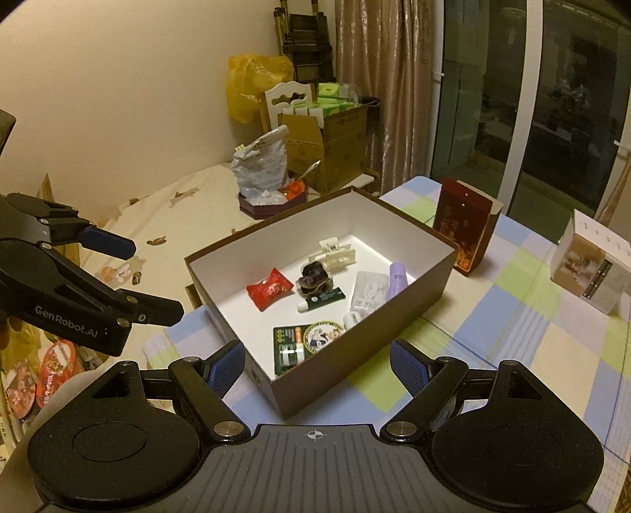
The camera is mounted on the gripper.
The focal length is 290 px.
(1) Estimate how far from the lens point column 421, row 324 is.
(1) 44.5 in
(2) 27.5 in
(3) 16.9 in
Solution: 3
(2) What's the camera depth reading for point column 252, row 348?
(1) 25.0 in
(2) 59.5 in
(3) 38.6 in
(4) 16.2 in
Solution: 4
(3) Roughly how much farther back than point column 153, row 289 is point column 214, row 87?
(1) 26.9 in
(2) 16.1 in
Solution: 2
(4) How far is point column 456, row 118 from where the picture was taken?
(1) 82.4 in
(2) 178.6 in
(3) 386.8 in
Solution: 1
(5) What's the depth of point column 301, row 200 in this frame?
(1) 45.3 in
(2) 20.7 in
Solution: 1
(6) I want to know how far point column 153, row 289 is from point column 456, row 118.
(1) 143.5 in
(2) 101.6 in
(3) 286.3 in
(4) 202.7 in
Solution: 2
